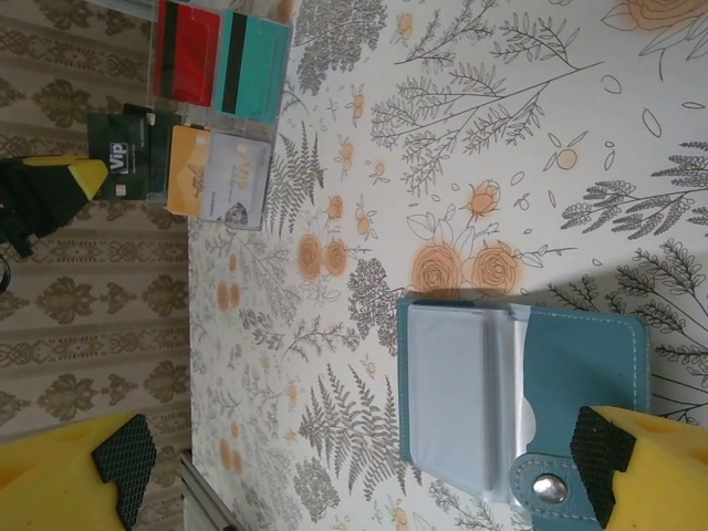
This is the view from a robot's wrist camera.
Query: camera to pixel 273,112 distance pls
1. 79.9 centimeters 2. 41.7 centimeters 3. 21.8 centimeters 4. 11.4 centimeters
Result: 2. 41.7 centimeters
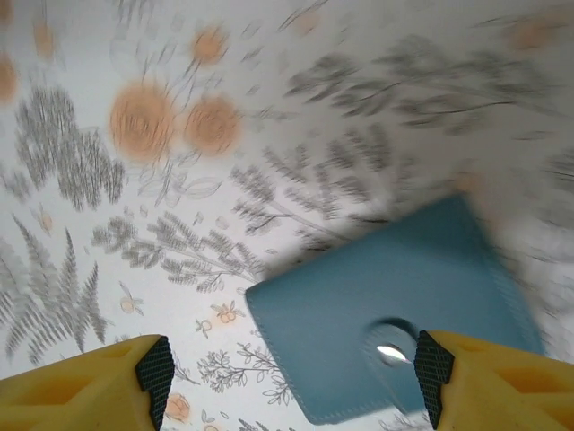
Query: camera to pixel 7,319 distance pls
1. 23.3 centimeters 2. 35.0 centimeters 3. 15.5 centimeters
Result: 1. 23.3 centimeters
